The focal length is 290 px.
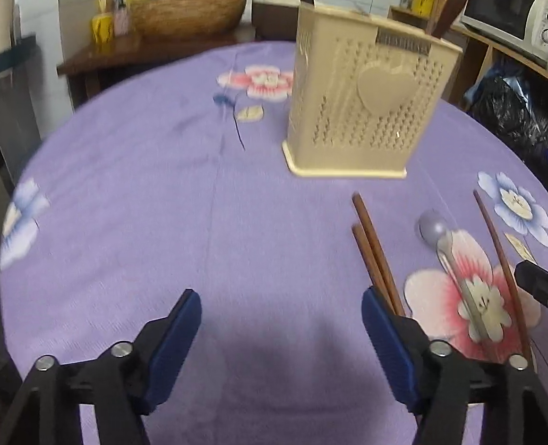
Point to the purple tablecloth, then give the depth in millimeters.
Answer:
(140, 230), 206 millimeters

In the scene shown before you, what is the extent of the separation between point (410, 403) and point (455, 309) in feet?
0.530

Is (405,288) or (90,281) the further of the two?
(405,288)

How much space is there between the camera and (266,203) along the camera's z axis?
24.1 centimetres

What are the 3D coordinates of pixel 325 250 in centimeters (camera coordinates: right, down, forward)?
(3.9, 2.1, 21.4)

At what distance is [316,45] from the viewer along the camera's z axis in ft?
0.593

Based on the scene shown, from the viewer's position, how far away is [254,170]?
27.1cm

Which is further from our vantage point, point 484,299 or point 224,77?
point 224,77

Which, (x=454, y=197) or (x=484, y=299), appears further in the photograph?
(x=454, y=197)

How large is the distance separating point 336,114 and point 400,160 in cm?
9.8

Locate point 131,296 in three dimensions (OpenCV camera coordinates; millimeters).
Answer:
(-93, 48, 168)

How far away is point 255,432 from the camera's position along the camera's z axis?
12.3 cm

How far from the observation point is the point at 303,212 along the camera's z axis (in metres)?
0.239

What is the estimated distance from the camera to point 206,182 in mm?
252

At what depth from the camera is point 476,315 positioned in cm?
18.0

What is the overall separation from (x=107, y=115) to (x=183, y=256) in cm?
26.9

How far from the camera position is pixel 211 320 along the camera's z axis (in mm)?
166

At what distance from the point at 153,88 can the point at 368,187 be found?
1.170 ft
